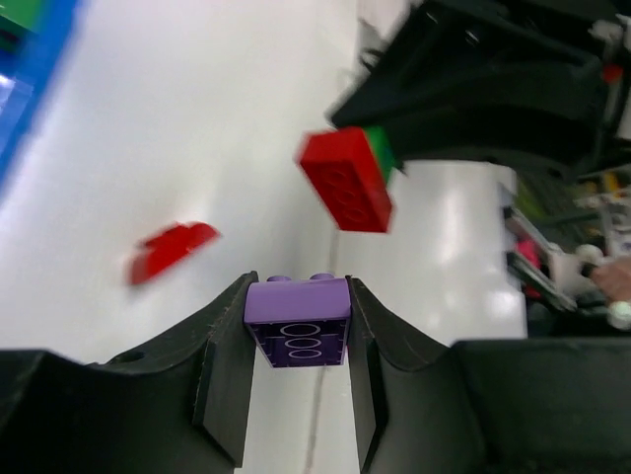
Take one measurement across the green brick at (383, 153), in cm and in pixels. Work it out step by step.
Real size ≈ 2.8 cm
Opposite edges: (372, 126), (391, 171)
Size in the image = √((391 − 372)² + (171 − 126)²) = 49 px
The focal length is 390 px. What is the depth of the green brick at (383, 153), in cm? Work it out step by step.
Depth = focal length × real size ÷ size in the image = 390 × 2.8 ÷ 49 = 22.3 cm
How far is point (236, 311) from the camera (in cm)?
10.8
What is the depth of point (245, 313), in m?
0.119
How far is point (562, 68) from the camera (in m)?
0.141
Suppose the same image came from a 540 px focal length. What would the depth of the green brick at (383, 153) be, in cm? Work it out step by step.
Depth = focal length × real size ÷ size in the image = 540 × 2.8 ÷ 49 = 30.9 cm
